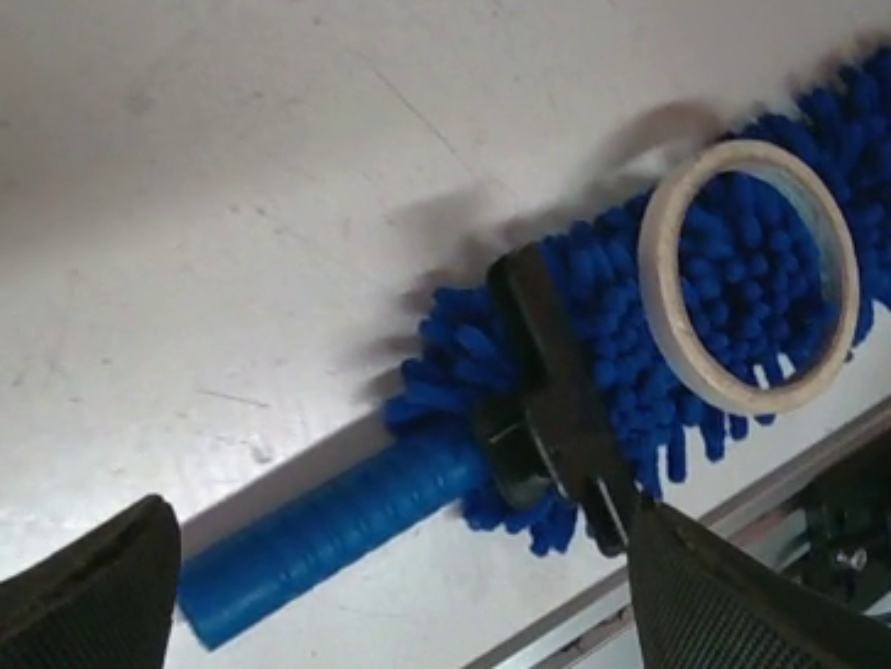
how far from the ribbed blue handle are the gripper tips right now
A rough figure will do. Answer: Looks like 12 cm.
